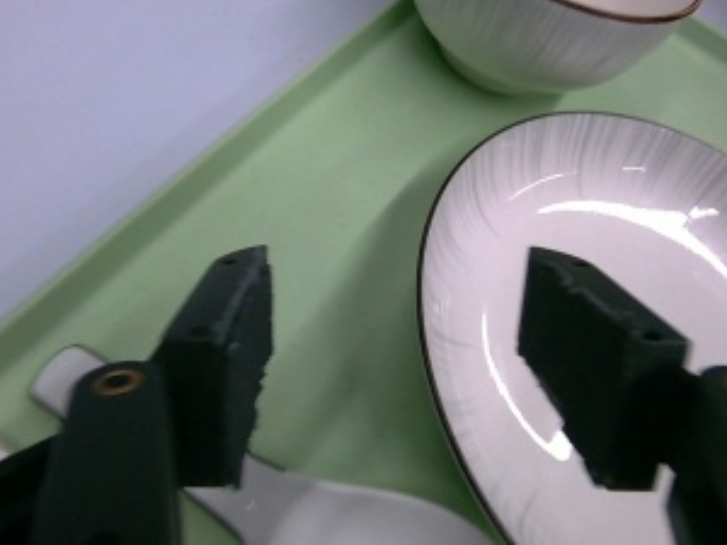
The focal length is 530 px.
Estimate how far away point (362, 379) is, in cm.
16.2
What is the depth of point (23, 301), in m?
0.143
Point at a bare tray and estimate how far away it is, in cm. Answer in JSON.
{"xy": [323, 170], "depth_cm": 19.6}
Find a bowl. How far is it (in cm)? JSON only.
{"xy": [553, 10], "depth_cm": 17.0}
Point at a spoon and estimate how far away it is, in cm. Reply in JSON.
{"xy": [347, 517], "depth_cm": 14.2}
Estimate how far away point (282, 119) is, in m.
0.200
